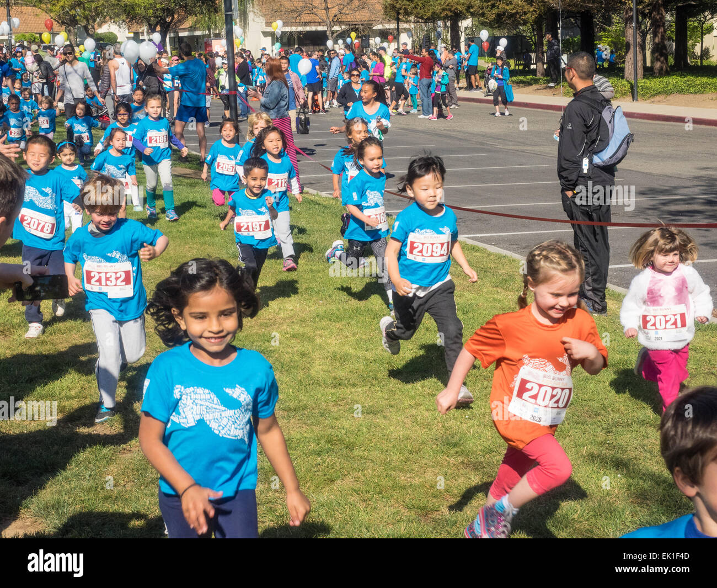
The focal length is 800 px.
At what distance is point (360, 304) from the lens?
27.9ft

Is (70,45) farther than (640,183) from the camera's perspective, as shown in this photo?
Yes

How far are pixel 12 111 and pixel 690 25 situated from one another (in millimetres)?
38668

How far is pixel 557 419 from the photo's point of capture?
12.7 feet

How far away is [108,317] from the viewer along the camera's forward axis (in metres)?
5.72

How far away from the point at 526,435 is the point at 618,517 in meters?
0.96

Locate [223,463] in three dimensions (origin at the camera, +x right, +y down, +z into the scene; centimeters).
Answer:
(-53, 66, 310)

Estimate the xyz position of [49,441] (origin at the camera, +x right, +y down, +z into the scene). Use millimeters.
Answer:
(-2139, 1023, 5504)

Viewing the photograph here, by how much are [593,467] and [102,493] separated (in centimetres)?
298

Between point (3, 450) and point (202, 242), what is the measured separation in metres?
6.16

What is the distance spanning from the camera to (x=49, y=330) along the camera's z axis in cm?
804

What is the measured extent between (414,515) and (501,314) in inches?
52.7

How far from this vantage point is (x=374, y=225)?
788cm

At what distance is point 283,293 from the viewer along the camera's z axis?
9.04 metres

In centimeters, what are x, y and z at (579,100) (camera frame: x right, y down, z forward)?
(213, -186, 766)

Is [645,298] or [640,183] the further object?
[640,183]

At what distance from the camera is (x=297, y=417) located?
5797 millimetres

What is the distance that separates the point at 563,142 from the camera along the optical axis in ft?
25.5

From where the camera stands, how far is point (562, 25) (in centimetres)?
4488

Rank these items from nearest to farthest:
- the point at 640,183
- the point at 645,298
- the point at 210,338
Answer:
1. the point at 210,338
2. the point at 645,298
3. the point at 640,183

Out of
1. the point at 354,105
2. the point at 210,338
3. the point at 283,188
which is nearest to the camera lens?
the point at 210,338

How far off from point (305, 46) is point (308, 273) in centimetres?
6885
